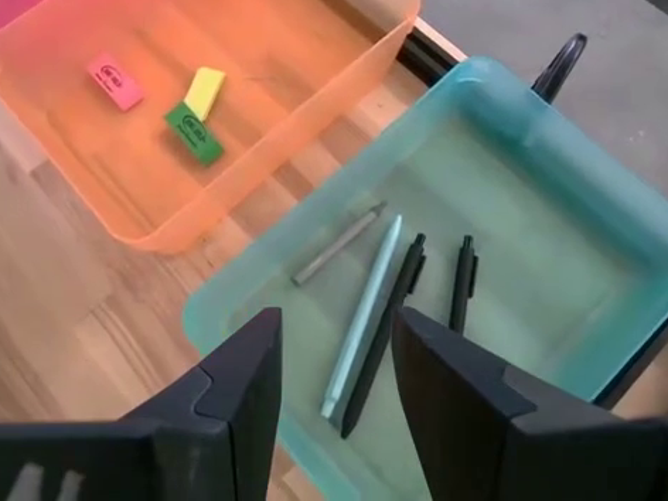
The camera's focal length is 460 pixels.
<question>Shifting my gaze from the light blue pen at pixel (354, 350) to the yellow eraser at pixel (210, 77) in this shot, do my eyes move left or right?</question>
<answer>Left.</answer>
<question>From which side should air be blown at the yellow eraser at pixel (210, 77) to move it away from the photo's middle, right or left?</question>
<answer>Right.</answer>
<question>Cutting the print down the middle and keeping only the right piece, would you still have most of the pink eraser at pixel (106, 71)?</question>
<answer>No.</answer>
<question>Which way, leftward or rightward in the camera's view, must the pink eraser at pixel (106, 71) be slid to knock into the grey pen at pixel (372, 212)?</question>
<answer>Rightward.</answer>
<question>Hand placement for shoving the green eraser at pixel (184, 123) away from the gripper: right or left side of it, from the camera's view?</question>
<answer>Right.</answer>
